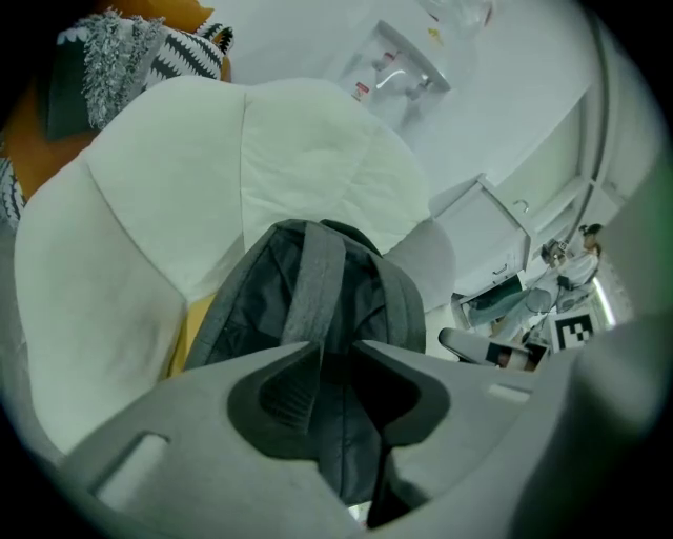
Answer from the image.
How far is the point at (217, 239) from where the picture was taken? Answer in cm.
about 21.9 cm
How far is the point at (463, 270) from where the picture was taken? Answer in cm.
about 83.5 cm
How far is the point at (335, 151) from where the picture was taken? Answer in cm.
about 23.7 cm
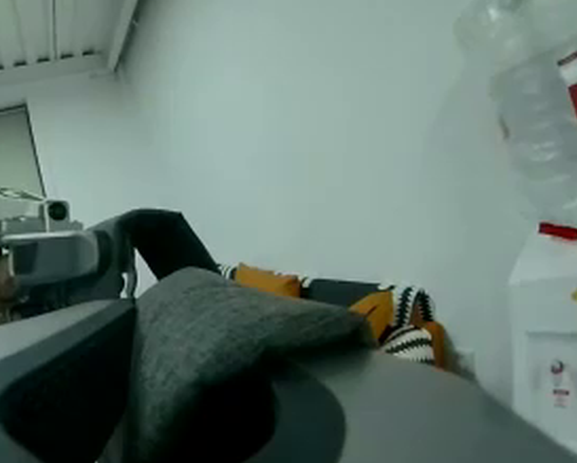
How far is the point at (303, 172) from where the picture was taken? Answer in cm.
about 141.0 cm
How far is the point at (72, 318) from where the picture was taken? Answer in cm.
about 8.2 cm
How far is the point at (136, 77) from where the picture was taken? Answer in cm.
about 243.6 cm
